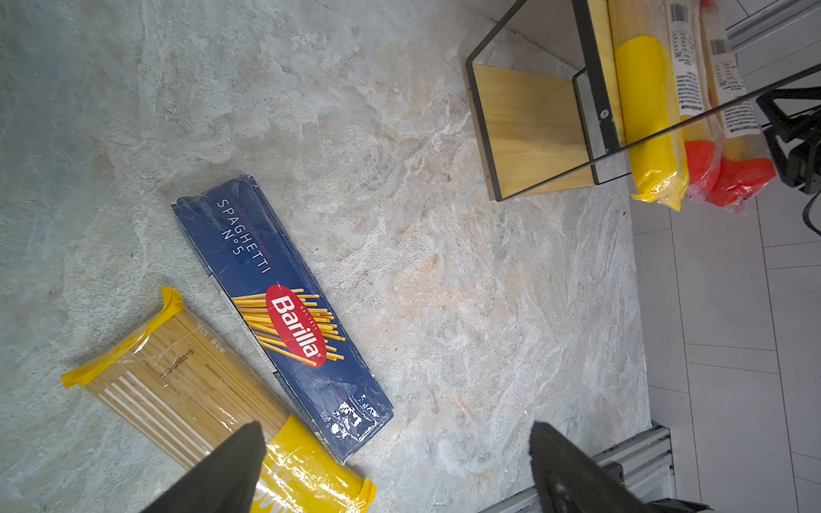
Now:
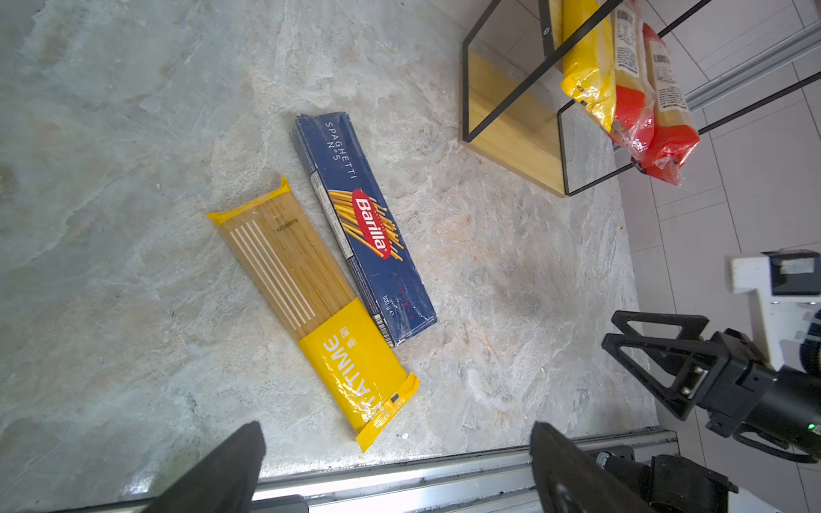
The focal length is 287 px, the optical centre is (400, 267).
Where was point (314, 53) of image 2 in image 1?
[201, 82]
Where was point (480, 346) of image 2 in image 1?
[452, 411]
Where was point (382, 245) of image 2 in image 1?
[314, 350]
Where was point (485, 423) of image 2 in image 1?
[459, 493]
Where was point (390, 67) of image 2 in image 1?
[318, 74]
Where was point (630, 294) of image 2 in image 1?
[630, 291]
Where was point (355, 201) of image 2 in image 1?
[272, 304]
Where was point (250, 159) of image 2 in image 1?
[122, 269]
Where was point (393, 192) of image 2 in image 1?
[333, 253]
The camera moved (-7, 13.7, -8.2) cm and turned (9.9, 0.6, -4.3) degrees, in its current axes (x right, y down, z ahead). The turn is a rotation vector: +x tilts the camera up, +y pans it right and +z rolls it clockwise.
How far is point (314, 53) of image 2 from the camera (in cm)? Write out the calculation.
In image 1: (201, 82)
Lens distortion: small, but non-square pixels can throw off triangulation
Estimated depth: about 38.4 cm
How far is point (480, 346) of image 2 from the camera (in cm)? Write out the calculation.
In image 1: (452, 411)
Lens distortion: small, but non-square pixels can throw off triangulation
Estimated depth: about 43.0 cm
